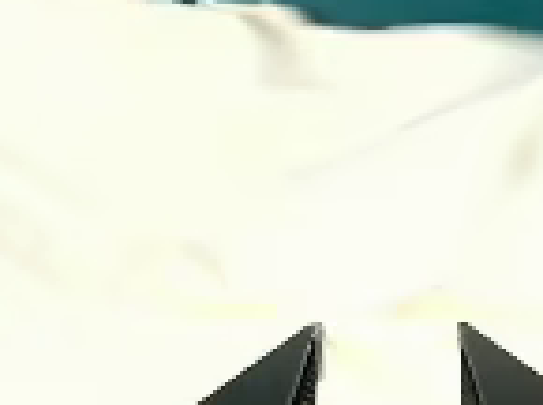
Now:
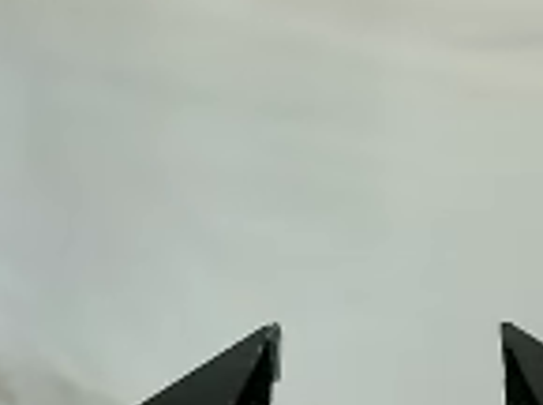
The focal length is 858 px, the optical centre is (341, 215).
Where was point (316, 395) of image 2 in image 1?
out of view
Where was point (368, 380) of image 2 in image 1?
out of view
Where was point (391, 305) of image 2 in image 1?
out of view
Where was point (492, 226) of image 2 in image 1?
out of view
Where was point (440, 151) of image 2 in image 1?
out of view
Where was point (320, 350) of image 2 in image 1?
out of view
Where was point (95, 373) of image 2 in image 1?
out of view
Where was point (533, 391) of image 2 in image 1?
on the gripper
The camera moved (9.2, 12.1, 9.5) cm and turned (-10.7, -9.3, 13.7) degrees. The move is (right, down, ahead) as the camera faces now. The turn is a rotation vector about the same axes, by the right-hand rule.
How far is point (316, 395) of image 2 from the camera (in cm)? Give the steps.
In image 1: out of view, so can't triangulate
Depth ≈ 37.6 cm
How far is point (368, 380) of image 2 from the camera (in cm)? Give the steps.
In image 1: out of view, so can't triangulate
Depth ≈ 36.4 cm
